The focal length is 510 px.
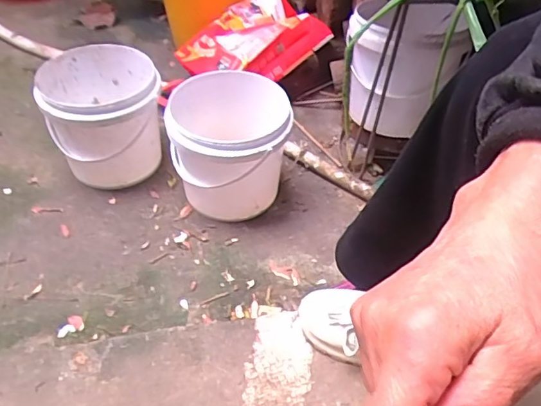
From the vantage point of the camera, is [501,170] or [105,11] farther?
[105,11]

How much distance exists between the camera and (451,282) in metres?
0.201

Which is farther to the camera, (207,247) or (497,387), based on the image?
(207,247)

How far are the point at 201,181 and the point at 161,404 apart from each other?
0.350m

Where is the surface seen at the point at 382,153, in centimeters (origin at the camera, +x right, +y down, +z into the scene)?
(21.7, -9.5, 98.9)

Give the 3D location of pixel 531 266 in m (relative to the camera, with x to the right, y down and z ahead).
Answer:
(0.106, 0.026, 0.208)

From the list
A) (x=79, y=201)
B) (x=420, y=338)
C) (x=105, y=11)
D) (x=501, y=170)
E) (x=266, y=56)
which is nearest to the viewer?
(x=420, y=338)

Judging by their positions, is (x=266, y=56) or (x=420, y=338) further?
(x=266, y=56)

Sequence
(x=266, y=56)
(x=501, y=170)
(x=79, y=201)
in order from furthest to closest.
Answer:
(x=266, y=56) > (x=79, y=201) > (x=501, y=170)

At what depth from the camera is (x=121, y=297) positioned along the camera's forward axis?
2.672 ft

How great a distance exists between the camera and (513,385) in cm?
18.4

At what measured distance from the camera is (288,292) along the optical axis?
0.831 metres

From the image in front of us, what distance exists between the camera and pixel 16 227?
2.929 ft

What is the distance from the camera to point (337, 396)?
67.8cm

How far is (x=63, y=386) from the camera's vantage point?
667 millimetres

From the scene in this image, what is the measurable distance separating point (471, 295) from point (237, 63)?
2.954 feet

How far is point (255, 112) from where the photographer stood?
37.56 inches

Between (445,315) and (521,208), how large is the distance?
0.231 ft

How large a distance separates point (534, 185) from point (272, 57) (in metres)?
0.885

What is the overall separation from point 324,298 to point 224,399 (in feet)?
0.622

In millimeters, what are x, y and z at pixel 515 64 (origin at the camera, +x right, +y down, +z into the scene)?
(157, -89, 327)

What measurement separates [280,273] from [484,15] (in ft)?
1.594

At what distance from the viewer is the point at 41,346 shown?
0.738 meters
